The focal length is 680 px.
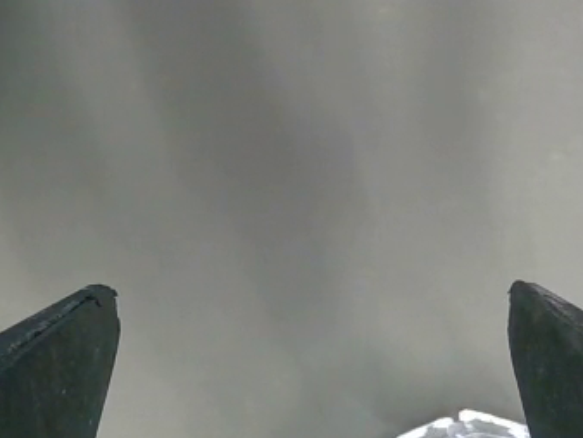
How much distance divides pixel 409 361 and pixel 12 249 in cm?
13.1

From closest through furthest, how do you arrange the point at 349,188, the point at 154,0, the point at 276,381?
the point at 154,0, the point at 349,188, the point at 276,381

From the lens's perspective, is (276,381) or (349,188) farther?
(276,381)

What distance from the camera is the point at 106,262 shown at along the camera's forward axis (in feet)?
0.685

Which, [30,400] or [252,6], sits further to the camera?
[252,6]

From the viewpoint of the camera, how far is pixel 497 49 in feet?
0.595

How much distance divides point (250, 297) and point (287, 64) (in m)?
0.074

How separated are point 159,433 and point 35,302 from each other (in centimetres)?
6.3

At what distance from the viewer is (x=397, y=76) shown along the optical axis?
185 mm

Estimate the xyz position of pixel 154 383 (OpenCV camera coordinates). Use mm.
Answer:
(-46, 55, 227)

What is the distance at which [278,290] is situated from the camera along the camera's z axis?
212 millimetres

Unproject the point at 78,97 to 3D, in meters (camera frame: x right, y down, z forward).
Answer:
(-0.059, -0.034, 0.188)

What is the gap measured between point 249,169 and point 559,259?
0.327 ft

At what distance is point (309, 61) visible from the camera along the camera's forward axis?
0.603 feet

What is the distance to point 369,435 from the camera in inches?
9.23

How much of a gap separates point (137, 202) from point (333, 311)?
2.75 inches

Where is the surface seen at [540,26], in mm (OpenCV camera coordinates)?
(67, -52, 179)

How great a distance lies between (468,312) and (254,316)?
6.8cm

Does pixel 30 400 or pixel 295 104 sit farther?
pixel 295 104

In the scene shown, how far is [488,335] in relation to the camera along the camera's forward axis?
218mm

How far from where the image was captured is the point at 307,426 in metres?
0.233

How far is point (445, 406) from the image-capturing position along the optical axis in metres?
0.229

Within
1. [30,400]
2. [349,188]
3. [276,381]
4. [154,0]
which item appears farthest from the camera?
[276,381]
